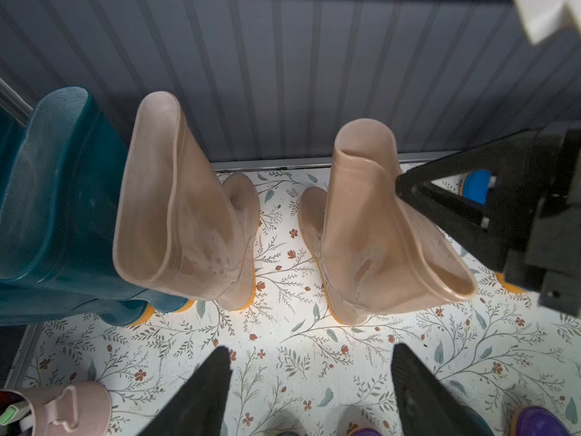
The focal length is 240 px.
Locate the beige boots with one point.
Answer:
[360,226]

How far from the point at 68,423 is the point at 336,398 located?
314 mm

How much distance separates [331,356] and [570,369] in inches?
15.00

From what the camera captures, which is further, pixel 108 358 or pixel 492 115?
pixel 492 115

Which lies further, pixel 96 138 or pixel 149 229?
pixel 96 138

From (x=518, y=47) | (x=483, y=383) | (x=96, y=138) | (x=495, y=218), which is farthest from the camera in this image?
(x=518, y=47)

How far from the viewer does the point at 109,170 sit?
0.801ft

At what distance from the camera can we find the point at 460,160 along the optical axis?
5.14 inches

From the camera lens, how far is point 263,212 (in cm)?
48.4

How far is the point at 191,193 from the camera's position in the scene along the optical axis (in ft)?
0.752

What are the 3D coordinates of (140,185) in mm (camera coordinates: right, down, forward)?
(-116, -24, 201)

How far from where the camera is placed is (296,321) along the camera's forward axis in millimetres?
395

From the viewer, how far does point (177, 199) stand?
0.638ft

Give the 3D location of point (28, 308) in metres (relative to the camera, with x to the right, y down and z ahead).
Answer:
(-0.217, 0.071, 0.221)

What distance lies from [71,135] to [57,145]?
0.040 ft

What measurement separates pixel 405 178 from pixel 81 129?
26.7cm

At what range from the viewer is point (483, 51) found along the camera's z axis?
1.252 feet

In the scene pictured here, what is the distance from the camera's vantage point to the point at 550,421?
0.971ft
